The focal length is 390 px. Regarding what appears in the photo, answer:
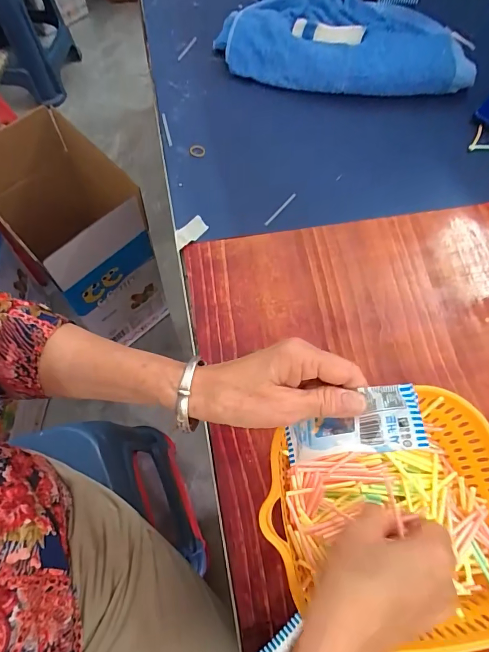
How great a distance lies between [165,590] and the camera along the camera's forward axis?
1.201 feet

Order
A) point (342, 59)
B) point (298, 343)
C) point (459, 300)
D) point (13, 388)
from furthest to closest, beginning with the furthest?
point (342, 59) > point (459, 300) > point (13, 388) > point (298, 343)

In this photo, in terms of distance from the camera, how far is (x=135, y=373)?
282 mm

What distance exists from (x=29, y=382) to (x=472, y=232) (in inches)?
20.99

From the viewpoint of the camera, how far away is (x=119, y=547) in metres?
0.37

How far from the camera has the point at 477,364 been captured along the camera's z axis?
44.2 cm

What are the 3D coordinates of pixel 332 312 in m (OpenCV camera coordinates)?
(0.101, -0.013, 0.459)

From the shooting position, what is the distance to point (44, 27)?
1596mm

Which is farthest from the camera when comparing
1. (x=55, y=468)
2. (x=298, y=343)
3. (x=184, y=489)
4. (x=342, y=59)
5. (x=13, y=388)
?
(x=184, y=489)

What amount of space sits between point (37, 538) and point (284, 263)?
387 mm

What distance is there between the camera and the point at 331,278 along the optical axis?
0.48 meters

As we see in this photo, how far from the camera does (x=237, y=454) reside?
0.39 meters

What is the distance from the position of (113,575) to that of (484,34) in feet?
3.20

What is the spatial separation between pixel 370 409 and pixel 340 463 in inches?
3.85

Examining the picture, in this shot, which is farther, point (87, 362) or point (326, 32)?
point (326, 32)

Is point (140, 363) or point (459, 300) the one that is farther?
point (459, 300)

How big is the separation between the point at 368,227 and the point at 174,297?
29.77 inches

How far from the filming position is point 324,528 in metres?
0.32

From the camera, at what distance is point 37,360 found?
0.29m

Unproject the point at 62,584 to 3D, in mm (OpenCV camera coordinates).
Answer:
(-162, 230, 317)

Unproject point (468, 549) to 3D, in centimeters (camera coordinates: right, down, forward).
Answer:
(18.6, 18.8, 31.9)

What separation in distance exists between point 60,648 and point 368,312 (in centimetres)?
45.0

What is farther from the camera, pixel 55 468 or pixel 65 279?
pixel 65 279
